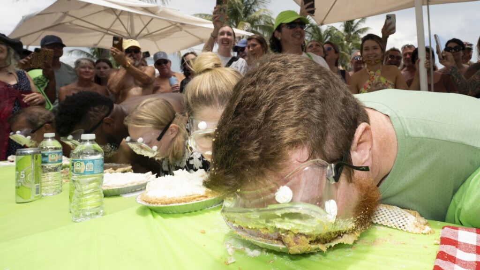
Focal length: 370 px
Question: Quick question, how long is the plastic water bottle seen at (87, 180), in metres? Use a full sentence.
Answer: At its longest, the plastic water bottle seen at (87, 180) measures roughly 0.203 m.

Question: Quick question, how long is the green drink can, in metres? Use a full sentence.
Answer: At its longest, the green drink can measures roughly 0.147 m.

Question: Quick question, how long is the aluminum pie tin seen at (182, 206), in metres? Use a full sentence.
Answer: At its longest, the aluminum pie tin seen at (182, 206) measures roughly 0.189 m.

